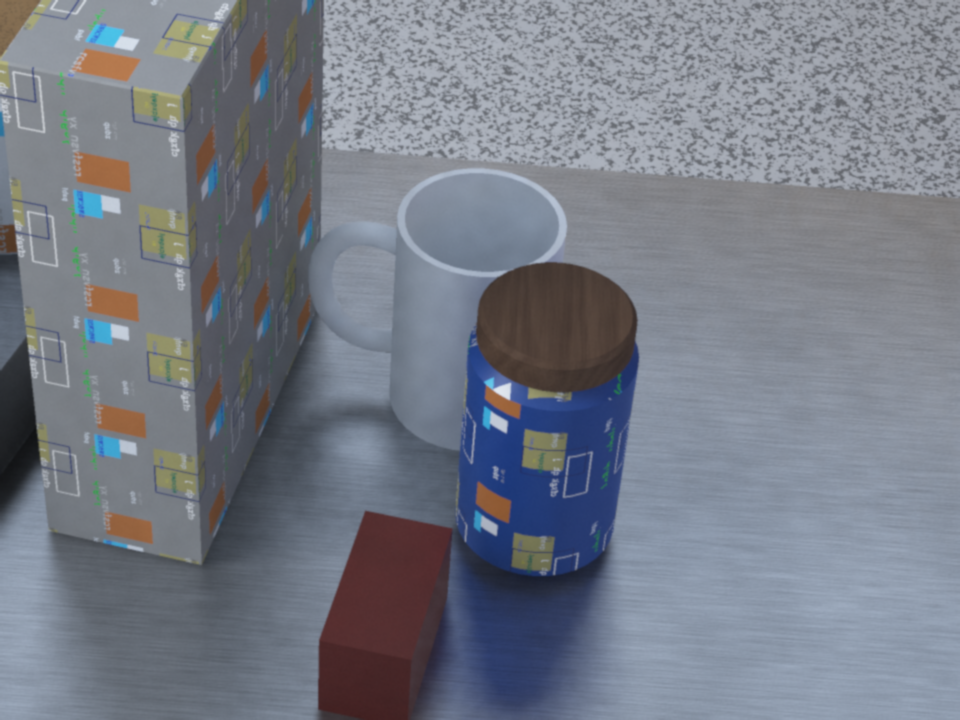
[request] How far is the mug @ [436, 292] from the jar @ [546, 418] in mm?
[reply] Just about 87 millimeters.
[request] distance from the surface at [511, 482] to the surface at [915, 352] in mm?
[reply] Roughly 239 millimeters in a straight line.
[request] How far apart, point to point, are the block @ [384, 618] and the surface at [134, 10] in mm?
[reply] Estimated: 231 millimeters.
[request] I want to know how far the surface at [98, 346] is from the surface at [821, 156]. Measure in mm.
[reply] The distance is about 1369 millimeters.
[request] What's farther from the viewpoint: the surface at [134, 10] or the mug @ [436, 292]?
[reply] The mug @ [436, 292] is the farther one.
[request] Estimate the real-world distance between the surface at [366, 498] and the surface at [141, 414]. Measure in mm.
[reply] Straight line: 118 millimeters.
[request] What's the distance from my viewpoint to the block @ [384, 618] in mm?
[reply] Roughly 782 millimeters.
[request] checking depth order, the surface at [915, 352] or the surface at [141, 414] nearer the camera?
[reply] That would be the surface at [141, 414].
